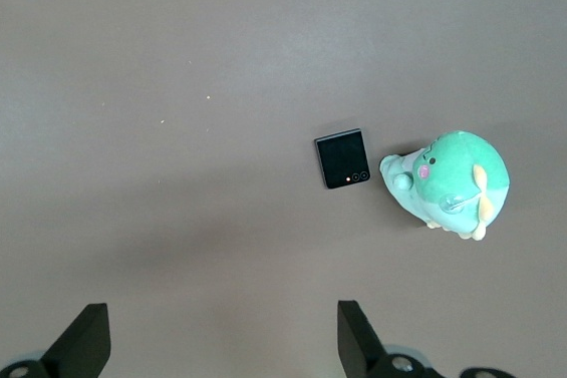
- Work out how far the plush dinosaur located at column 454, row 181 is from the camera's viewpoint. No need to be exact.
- 45 cm
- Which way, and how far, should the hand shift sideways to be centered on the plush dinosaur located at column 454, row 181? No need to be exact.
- 25 cm right
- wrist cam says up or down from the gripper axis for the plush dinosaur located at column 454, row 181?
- Up
